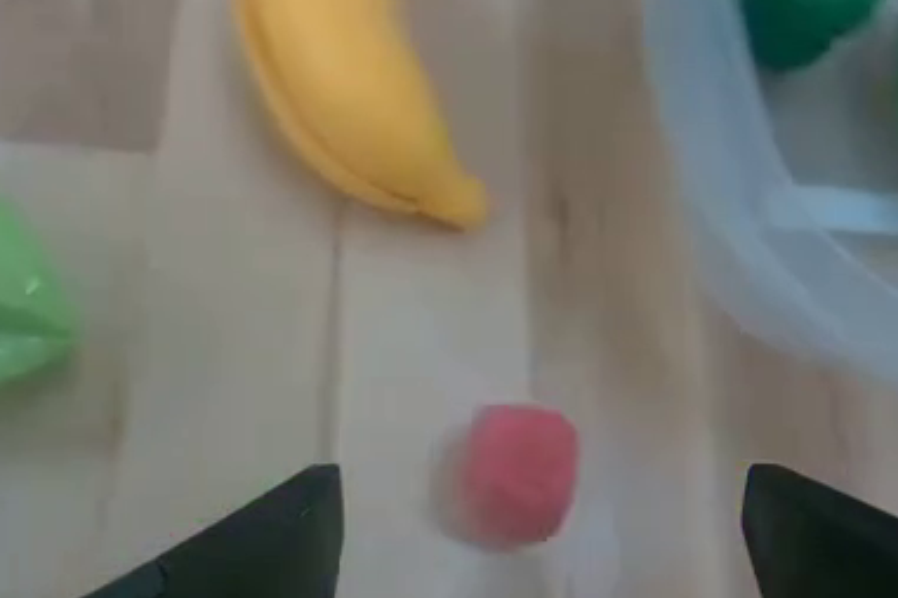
**Which way should you move, and how far in each direction, so you point directly at the yellow banana at column 338, row 71 in cm? Count right and up as positive.**
-3.9, 5.7

**Forward distance along the gripper's axis, fingertips to the yellow banana at column 338, row 71 in cm?**
7.5

